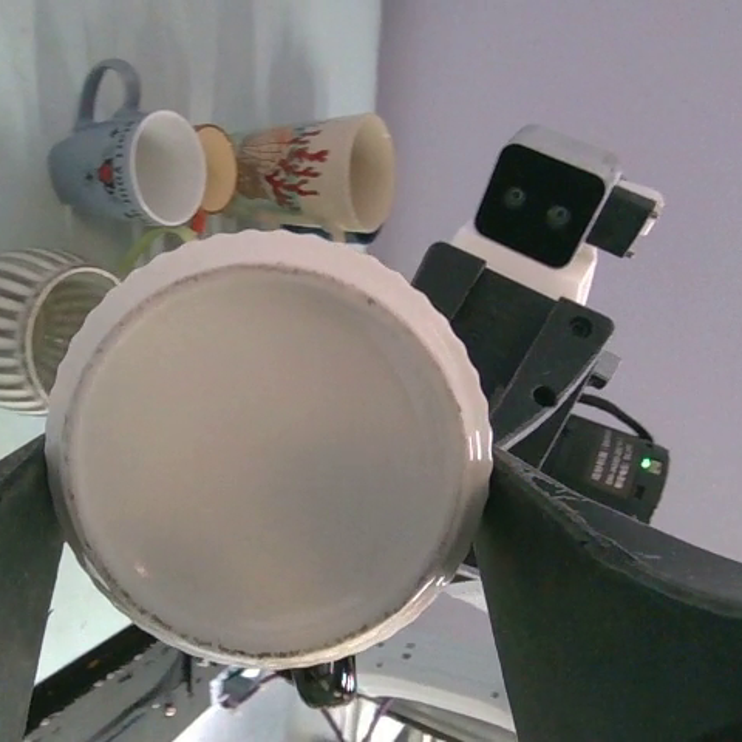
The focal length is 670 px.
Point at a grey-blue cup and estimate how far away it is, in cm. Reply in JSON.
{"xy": [127, 166], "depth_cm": 38.2}
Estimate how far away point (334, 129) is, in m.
0.516
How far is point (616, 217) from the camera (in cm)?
23.5
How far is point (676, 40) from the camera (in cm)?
69.5
